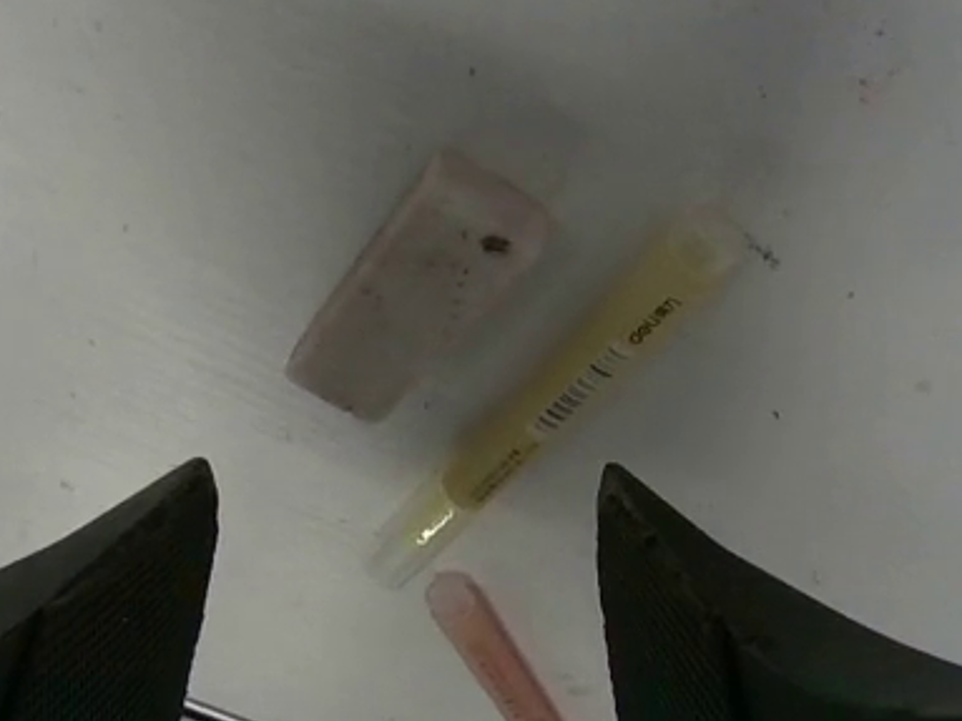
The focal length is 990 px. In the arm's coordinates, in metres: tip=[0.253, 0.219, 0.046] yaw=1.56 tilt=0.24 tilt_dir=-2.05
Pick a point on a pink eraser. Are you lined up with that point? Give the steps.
Pink eraser: pixel (420, 282)
Spot straight below the gripper: (443, 361)
Gap right in the picture ≈ -0.003 m
Gap up in the picture ≈ 0.017 m
Picture right, in the arm's axes = (cos(yaw), sin(yaw)) = (cos(1.56), sin(1.56)) = (0.011, 1.000)
Picture up, in the arm's axes = (-sin(yaw), cos(yaw)) = (-1.000, 0.011)
Move = gap right × picture right + gap up × picture up = -0.003 × (0.011, 1.000) + 0.017 × (-1.000, 0.011) = (-0.017, -0.003) m
New position = tip + move = (0.253, 0.219) + (-0.017, -0.003) = (0.236, 0.216) m
Length of the move = √((-0.017)² + (-0.003)²) = 0.017 m
Lined up (within 0.02 m)? 0.017 < 0.02, so yes
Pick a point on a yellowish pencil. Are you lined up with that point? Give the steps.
Yellowish pencil: pixel (558, 398)
Spot straight below the gripper: (443, 361)
Gap right in the picture ≈ 0.020 m
Gap up in the picture ≈ -0.007 m
Picture right, in the arm's axes = (cos(yaw), sin(yaw)) = (cos(1.56), sin(1.56)) = (0.011, 1.000)
Picture up, in the arm's axes = (-sin(yaw), cos(yaw)) = (-1.000, 0.011)
Move = gap right × picture right + gap up × picture up = 0.020 × (0.011, 1.000) + (-0.007) × (-1.000, 0.011) = (0.007, 0.020) m
New position = tip + move = (0.253, 0.219) + (0.007, 0.020) = (0.260, 0.239) m
Length of the move = √(0.007² + 0.020²) = 0.021 m
Lined up (within 0.02 m)? 0.021 ≥ 0.02, so no
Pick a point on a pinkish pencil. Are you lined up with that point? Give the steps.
Pinkish pencil: pixel (516, 692)
Spot straight below the gripper: (443, 361)
Gap right in the picture ≈ 0.018 m
Gap up in the picture ≈ -0.125 m
Picture right, in the arm's axes = (cos(yaw), sin(yaw)) = (cos(1.56), sin(1.56)) = (0.011, 1.000)
Picture up, in the arm's axes = (-sin(yaw), cos(yaw)) = (-1.000, 0.011)
Move = gap right × picture right + gap up × picture up = 0.018 × (0.011, 1.000) + (-0.125) × (-1.000, 0.011) = (0.125, 0.017) m
New position = tip + move = (0.253, 0.219) + (0.125, 0.017) = (0.378, 0.236) m
Length of the move = √(0.125² + 0.017²) = 0.126 m
Lined up (within 0.02 m)? 0.126 ≥ 0.02, so no
